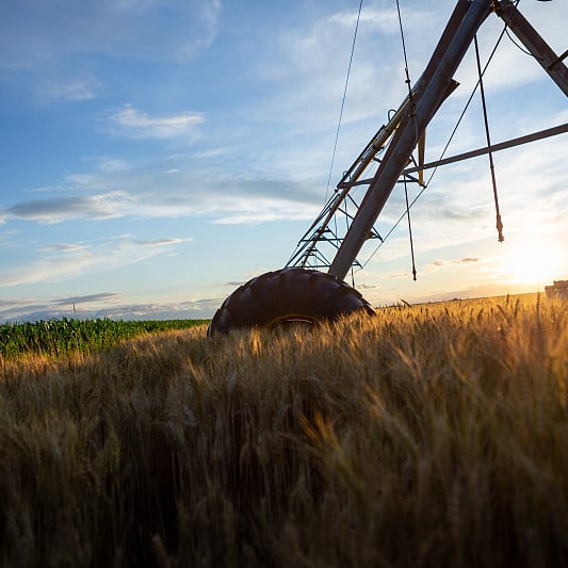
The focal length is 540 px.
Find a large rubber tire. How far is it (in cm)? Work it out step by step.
Pixel: (287, 301)
Edges: (214, 313), (357, 292)
Size in pixels = sqrt((357 - 214)**2 + (313 - 292)**2) = 145 px
Real size ~ 109.2 cm
Depth = focal length * real size / size in pixels = 540 * 109.2 / 145 = 406.7 cm
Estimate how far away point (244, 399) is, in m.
2.433
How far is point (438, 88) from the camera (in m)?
4.835
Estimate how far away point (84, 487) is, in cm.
194.0
